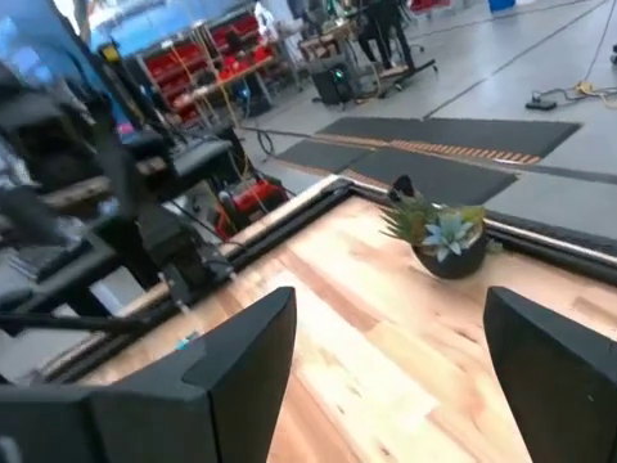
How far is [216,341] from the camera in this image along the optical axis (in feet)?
0.246

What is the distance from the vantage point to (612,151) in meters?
2.124

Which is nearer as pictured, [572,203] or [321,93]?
[572,203]

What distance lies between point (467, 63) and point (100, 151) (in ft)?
17.299

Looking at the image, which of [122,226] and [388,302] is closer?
[388,302]

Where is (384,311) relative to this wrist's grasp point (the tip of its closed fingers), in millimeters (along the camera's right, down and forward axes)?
(86, 94, 465)

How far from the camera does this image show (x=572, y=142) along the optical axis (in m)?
2.388

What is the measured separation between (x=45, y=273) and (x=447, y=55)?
18.108ft

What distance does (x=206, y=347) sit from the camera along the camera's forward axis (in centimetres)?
7.3

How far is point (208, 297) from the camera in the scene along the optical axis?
0.847m

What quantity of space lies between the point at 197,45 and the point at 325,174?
284.4 cm

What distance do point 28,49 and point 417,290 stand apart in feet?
3.428

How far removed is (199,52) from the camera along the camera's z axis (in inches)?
212.18

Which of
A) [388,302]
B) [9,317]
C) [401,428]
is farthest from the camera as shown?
[9,317]

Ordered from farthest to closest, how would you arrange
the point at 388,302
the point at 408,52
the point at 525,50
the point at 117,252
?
the point at 408,52, the point at 525,50, the point at 117,252, the point at 388,302

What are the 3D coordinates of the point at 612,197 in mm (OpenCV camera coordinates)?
(1446, -162, 1815)

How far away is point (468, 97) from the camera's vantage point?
12.622 feet

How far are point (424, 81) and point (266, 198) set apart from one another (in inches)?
123.49

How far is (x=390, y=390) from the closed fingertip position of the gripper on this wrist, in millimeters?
395

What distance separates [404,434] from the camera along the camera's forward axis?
1.341ft

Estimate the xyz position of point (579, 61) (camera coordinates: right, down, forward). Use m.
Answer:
(2.396, -1.513, 3.406)

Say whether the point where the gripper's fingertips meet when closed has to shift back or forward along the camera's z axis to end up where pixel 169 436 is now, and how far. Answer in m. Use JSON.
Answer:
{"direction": "back", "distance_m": 0.056}

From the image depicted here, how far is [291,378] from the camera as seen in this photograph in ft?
1.808

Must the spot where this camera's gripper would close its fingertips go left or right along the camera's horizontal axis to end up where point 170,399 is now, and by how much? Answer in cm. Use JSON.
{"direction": "left", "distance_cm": 4.0}

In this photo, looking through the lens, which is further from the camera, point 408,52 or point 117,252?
point 408,52

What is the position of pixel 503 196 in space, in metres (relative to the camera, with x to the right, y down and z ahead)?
(1.105, -0.201, 2.241)

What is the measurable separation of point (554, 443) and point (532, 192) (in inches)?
94.26
